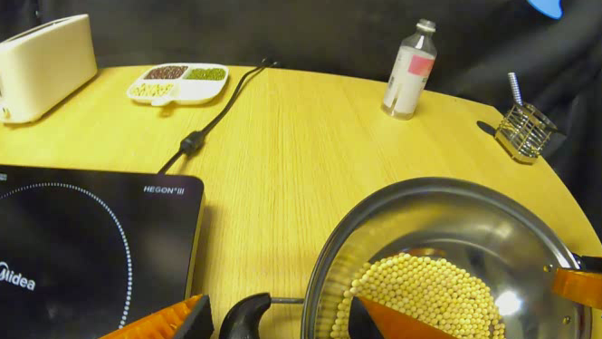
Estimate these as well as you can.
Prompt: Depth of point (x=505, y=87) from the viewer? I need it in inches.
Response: 21.7 inches.

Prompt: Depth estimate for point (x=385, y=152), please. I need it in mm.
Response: 367 millimeters.

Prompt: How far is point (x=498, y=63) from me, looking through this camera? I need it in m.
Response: 0.515 meters.

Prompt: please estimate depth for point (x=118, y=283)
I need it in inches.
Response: 5.4 inches.

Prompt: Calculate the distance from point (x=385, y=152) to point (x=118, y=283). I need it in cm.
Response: 33.4 centimeters.

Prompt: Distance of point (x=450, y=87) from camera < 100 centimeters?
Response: Yes.

